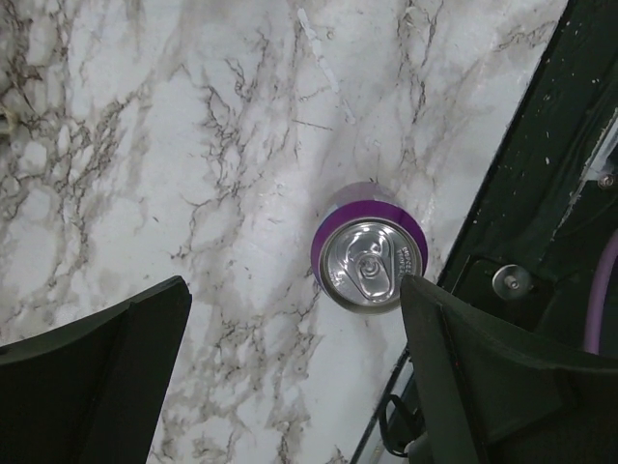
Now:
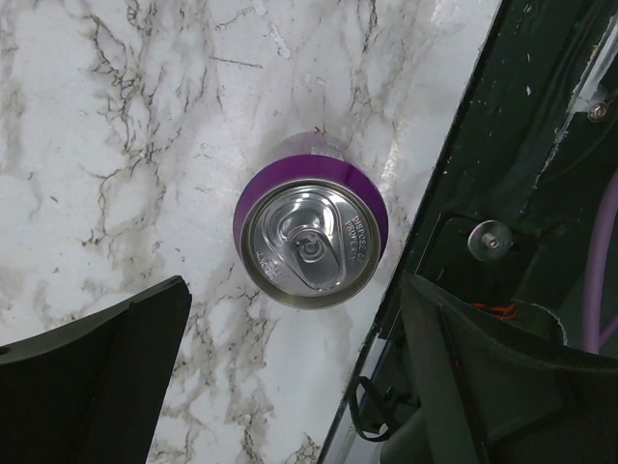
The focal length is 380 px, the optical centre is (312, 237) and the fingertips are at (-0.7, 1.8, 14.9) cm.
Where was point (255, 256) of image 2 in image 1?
[327, 272]
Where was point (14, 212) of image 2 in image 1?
[123, 227]
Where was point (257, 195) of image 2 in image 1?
[333, 227]
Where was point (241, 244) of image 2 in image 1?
[320, 261]
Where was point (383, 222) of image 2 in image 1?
[425, 256]
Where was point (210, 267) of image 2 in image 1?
[271, 285]
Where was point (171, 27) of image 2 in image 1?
[266, 97]
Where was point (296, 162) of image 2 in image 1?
[363, 205]
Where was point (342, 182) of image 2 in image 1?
[397, 222]
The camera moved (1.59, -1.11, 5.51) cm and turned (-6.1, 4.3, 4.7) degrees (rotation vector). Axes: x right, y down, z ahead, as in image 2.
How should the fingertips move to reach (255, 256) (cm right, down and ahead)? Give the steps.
In image 1: (327, 272)
Lens distortion: small
With the camera's turn undone = (327, 272) rotated by (6.1, -4.3, -4.7) degrees = (300, 231)
Shift in x = 300 − 255 = 45 px
Pixels from centre = 300 − 312 = -12 px
Depth = (focal length × move right − pixels from centre × move ahead) / shift = (380 × 1.59 − (-12) × 5.51) / 45 = (604.2 − (-66.12)) / 45 = 670.32 / 45 = 14.9 cm
Right of the camera = (x − centre x) × depth / focal length = (255 − 312) × 14.9 / 380 = -2.2 cm
Down from the camera = (y − centre y) × depth / focal length = (256 − 237) × 14.9 / 380 = 0.7 cm
From the fingertips = (right, down, depth) − fingertips = (-2.2, 0.7, 14.9) − (-0.7, 1.8, 14.9) = (-1.5, -1.1, 0.0) cm
Between the fingers? maybe
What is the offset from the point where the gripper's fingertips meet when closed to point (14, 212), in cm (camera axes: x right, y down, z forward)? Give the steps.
In image 1: (123, 227)
Lens distortion: small
With the camera's turn undone = (123, 227) rotated by (6.1, -4.3, -4.7) degrees = (83, 203)
Shift in x = 83 − 14 = 69 px
Pixels from centre = 83 − 312 = -229 px
Depth = (focal length × move right − pixels from centre × move ahead) / shift = (380 × 1.59 − (-229) × 5.51) / 69 = (604.2 − (-1261.79)) / 69 = 1865.99 / 69 = 27.0 cm
Right of the camera ≈ -21.5 cm
Down from the camera ≈ -1.8 cm
From the fingertips = (right, down, depth) − fingertips = (-21.5, -1.8, 27.0) − (-0.7, 1.8, 14.9) = (-20.8, -3.6, 12.1) cm
Between the fingers? no
